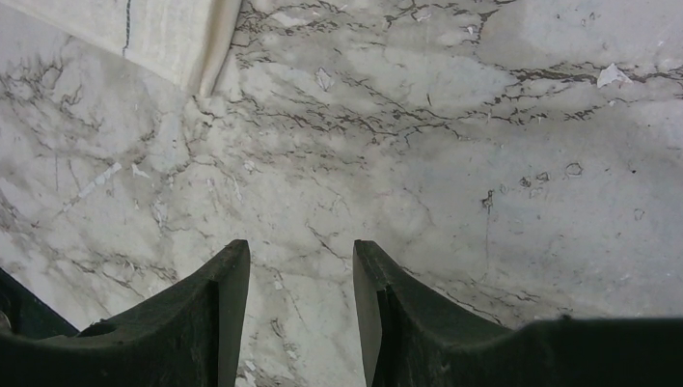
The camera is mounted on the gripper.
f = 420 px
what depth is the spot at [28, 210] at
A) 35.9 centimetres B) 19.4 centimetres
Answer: A)
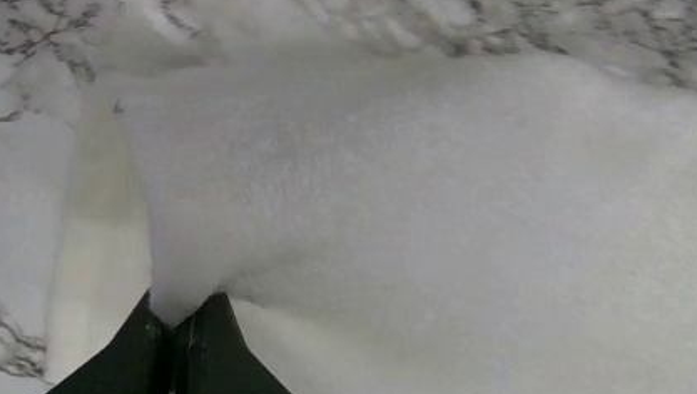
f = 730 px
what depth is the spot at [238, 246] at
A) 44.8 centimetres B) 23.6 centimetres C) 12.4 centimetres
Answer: B)
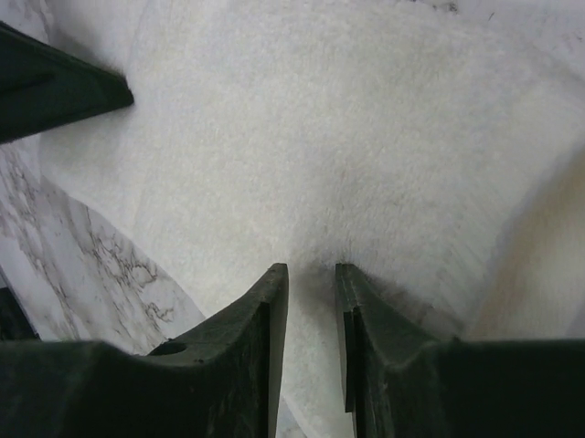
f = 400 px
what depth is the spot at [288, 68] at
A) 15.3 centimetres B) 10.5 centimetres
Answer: A)
